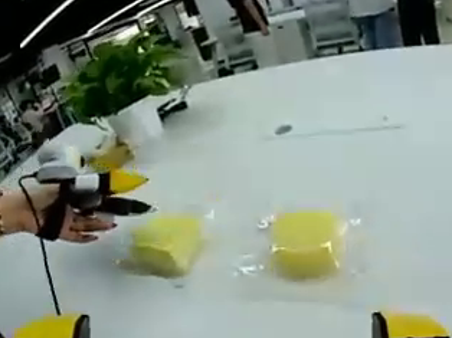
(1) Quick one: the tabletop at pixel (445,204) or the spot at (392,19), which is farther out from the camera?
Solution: the spot at (392,19)
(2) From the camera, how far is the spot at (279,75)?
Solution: 1.024 m
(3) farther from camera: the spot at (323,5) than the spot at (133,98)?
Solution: yes
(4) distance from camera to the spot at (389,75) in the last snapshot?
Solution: 0.713 m
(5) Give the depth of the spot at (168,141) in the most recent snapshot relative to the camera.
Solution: 0.836 m
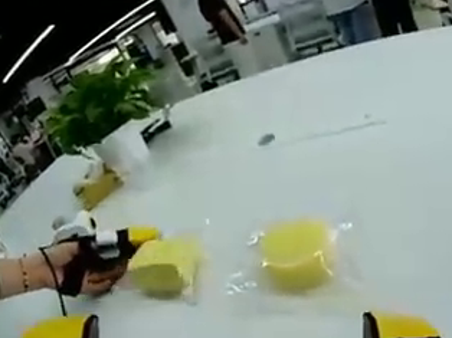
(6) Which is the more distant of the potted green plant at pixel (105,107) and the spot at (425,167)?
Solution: the potted green plant at pixel (105,107)
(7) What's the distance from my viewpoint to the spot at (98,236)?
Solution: 0.424 m
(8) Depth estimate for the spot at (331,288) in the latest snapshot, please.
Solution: 0.284 m
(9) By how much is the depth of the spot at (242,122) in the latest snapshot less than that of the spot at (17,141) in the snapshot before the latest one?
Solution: 3.918 m
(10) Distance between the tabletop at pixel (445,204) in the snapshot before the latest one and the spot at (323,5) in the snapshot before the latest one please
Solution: 3.199 m
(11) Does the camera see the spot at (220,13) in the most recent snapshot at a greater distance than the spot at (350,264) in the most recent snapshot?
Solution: yes
